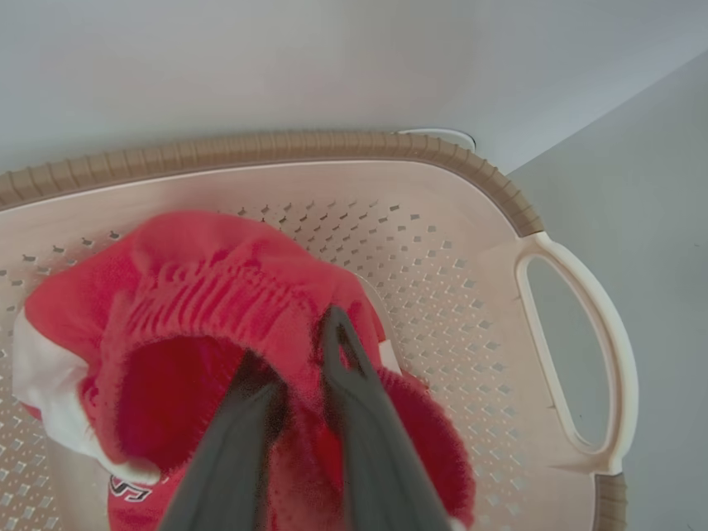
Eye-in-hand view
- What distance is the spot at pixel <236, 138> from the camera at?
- Somewhere near 16.3 cm.
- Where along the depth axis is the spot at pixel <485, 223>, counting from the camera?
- It's about 20.0 cm away.
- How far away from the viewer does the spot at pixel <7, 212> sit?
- 14.4 cm or so.
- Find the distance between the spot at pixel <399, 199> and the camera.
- Roughly 20.9 cm.
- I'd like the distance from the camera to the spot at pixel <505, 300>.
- Around 20.7 cm.
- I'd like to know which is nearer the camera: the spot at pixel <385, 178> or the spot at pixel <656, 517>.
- The spot at pixel <385, 178> is closer to the camera.
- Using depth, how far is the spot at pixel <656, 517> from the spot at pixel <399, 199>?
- My estimate is 39.9 cm.
